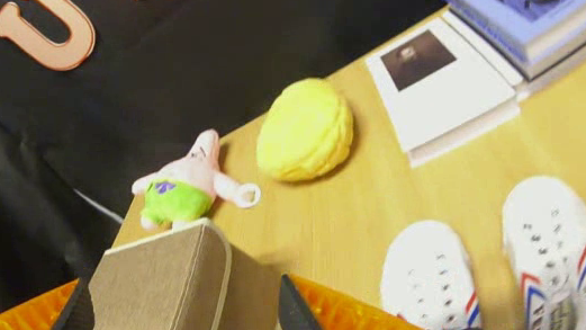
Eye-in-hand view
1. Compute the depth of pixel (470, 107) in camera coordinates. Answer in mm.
443mm
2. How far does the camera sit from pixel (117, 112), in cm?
94.3cm
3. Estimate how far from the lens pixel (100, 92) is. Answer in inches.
35.1in
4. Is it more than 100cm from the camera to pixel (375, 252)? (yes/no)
no
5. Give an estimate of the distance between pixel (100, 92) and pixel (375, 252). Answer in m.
0.848m
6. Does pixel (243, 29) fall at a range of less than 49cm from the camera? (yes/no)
no
